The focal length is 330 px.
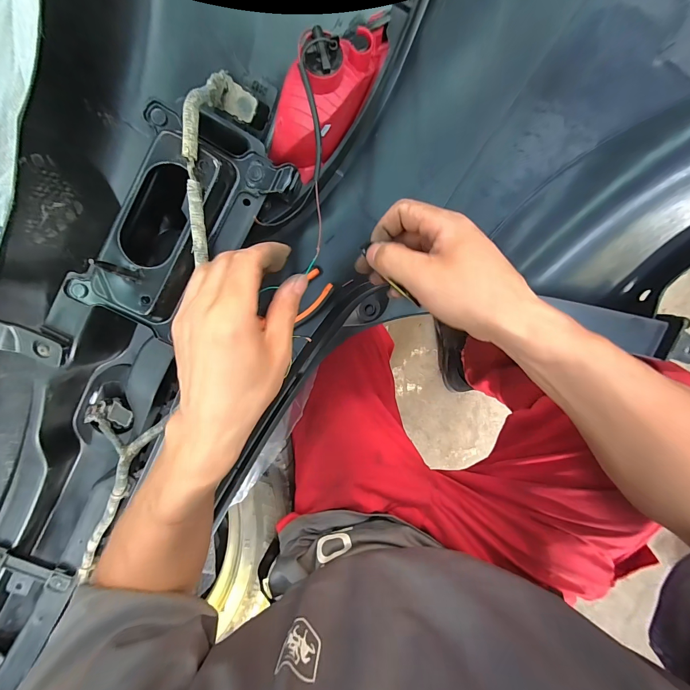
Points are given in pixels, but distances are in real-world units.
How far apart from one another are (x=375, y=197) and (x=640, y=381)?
0.315 metres

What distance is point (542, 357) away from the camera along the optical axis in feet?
0.753

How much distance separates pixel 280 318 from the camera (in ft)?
0.811

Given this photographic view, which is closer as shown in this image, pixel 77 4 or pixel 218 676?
pixel 218 676

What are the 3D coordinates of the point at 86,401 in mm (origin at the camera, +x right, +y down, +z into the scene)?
(-354, 77, 445)

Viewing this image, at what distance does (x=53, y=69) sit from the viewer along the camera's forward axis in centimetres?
29.2

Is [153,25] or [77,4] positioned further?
[153,25]

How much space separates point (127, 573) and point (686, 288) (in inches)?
47.08

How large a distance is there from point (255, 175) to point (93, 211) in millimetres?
194

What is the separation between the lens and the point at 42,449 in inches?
15.99

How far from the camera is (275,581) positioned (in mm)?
452

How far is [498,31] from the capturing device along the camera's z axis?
0.294 meters

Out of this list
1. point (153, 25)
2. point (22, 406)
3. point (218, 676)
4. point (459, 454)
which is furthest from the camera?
point (459, 454)

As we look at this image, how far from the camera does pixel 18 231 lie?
321 mm

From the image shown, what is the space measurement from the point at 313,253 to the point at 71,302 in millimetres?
263

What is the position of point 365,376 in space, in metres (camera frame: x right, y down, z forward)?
(0.031, 0.048, 0.502)

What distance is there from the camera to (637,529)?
1.068ft

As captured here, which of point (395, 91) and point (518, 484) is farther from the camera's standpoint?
point (518, 484)

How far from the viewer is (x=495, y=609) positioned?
259 millimetres

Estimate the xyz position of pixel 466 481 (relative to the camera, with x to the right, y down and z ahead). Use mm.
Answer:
(163, 183, 437)

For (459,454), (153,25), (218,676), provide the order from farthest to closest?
(459,454), (153,25), (218,676)

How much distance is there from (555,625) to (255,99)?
543 mm

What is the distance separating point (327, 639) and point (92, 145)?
51.0 cm
